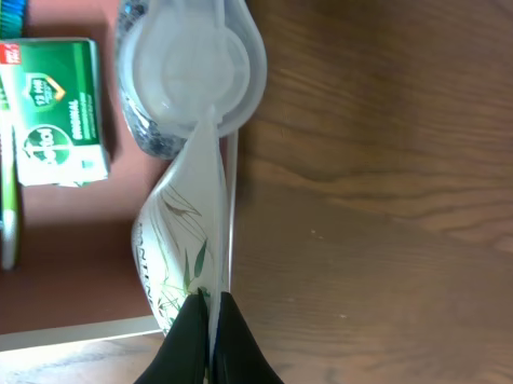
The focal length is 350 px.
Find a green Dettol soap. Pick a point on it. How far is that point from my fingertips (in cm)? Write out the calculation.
Where the fingertips would meet: at (207, 321), depth ≈ 9.5 cm
Green Dettol soap: at (50, 66), depth ≈ 20.3 cm
Ahead = object depth - fingertip depth = 20.3 - 9.5 = 10.8 cm
Right of the fingertips ≈ -9.2 cm
Down from the fingertips ≈ -10.8 cm
Total distance = √(ahead² + right² + down²) = √(10.8² + (-9.2)² + (-10.8)²) = 17.8 cm
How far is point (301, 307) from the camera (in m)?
0.35
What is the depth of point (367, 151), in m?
0.30
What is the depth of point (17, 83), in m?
0.20
